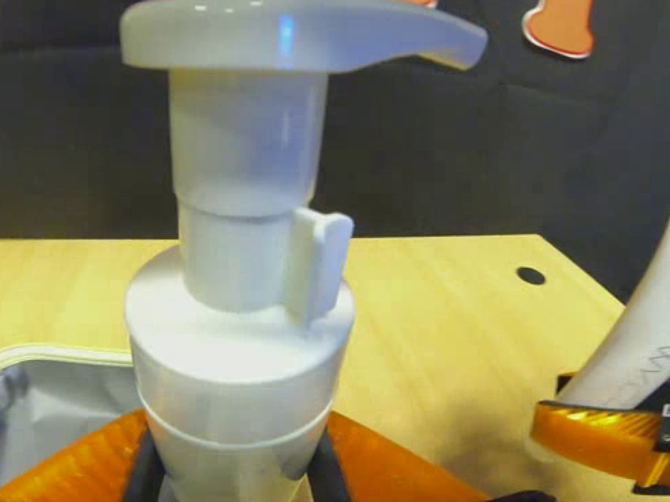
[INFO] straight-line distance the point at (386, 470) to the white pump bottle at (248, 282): 0.076 m
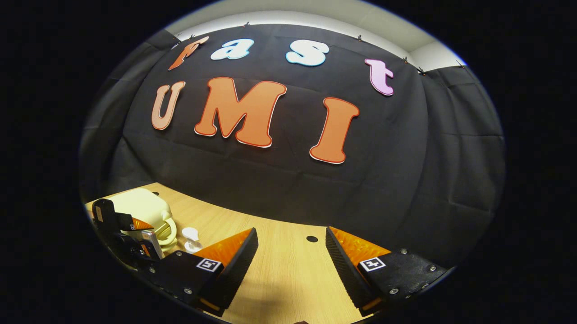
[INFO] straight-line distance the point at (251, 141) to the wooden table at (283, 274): 0.522 m
